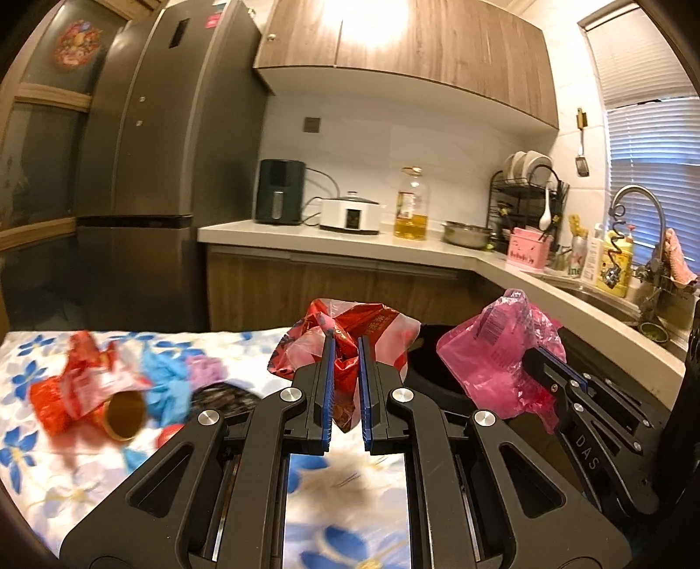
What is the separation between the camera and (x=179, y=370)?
270mm

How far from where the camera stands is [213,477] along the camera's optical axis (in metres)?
0.05

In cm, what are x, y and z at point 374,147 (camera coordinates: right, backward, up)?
(14.5, -128.1, 68.8)

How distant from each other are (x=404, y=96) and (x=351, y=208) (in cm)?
69.6

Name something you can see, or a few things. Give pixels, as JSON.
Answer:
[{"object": "red-and-white wrapper", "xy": [350, 333]}]

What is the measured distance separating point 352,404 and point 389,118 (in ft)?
4.80

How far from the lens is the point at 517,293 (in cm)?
16.8

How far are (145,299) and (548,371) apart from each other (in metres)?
1.08

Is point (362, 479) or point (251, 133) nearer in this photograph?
point (362, 479)

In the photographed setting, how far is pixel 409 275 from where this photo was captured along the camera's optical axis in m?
0.89

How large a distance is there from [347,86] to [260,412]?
4.612 feet

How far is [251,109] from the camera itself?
3.348ft

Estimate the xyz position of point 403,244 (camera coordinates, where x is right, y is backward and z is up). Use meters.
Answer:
(0.196, -0.908, 0.117)

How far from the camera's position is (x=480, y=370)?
0.17 m

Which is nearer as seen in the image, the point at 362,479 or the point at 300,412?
the point at 300,412

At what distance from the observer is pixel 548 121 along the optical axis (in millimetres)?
879

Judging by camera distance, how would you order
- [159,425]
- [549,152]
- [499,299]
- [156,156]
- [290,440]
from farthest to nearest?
[549,152] → [156,156] → [159,425] → [499,299] → [290,440]

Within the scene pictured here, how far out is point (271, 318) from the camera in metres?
0.93
